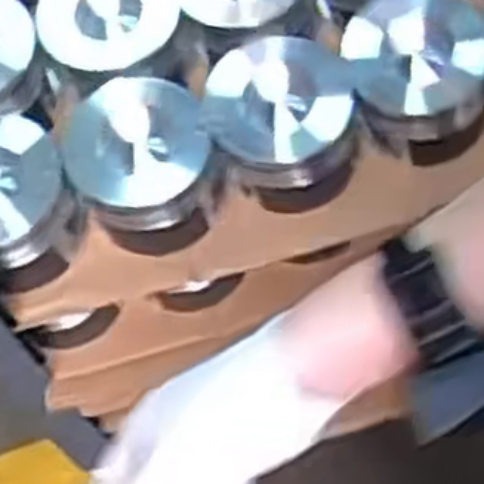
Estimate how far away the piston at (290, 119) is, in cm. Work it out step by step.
Opposite edges: (278, 35), (279, 199)
True size ≈ 13.3 cm
Size in pixels = √((279 - 278)² + (199 - 35)²) = 164 px
Focal length ≈ 1060 px
Distance = focal length · true size / size in pixels = 1060 · 13.3 / 164 = 86.0 cm
